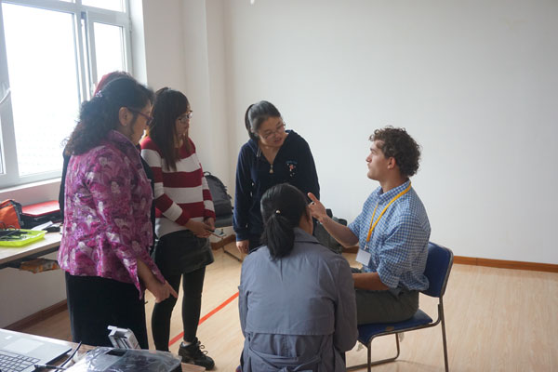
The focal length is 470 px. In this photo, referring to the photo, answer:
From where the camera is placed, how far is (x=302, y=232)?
1494mm

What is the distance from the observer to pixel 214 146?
4.46 meters

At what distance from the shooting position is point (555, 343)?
270cm

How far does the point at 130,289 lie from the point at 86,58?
251 cm

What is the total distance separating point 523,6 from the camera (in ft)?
11.8

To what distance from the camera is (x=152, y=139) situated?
81.7 inches

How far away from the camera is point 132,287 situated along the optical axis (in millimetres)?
1633

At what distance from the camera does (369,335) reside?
1.91 meters

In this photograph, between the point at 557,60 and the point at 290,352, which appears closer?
the point at 290,352

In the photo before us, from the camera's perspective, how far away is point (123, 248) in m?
1.47

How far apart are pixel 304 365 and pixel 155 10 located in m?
3.41

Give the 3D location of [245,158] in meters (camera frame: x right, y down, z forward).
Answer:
(-0.16, -0.13, 2.29)

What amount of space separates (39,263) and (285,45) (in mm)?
2861

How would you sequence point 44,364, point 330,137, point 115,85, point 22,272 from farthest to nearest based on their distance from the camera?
point 330,137 → point 22,272 → point 115,85 → point 44,364

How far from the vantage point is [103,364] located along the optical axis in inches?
44.8

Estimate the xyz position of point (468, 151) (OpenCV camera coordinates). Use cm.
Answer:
(157, -29, 392)

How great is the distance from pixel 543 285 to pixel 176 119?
10.0 feet

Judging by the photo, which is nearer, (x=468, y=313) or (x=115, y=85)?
(x=115, y=85)

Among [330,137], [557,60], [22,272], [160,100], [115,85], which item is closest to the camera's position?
[115,85]

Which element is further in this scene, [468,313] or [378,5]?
[378,5]

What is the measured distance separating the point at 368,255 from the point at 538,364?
125cm

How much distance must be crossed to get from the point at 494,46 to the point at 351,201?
1736 millimetres

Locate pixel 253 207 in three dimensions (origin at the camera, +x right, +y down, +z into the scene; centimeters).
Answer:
(-13, 11, 233)
